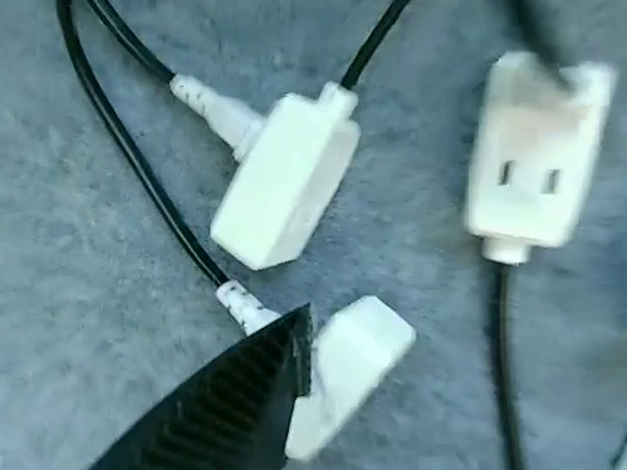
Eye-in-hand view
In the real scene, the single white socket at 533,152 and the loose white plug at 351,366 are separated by 74 mm, point to point.
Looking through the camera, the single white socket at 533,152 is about 146 mm away.
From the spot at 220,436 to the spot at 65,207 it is 143 mm.
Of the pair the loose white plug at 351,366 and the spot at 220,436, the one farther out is the loose white plug at 351,366.
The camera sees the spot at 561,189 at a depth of 146 mm.
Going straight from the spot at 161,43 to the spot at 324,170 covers 74 mm.
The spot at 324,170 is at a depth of 162 mm.
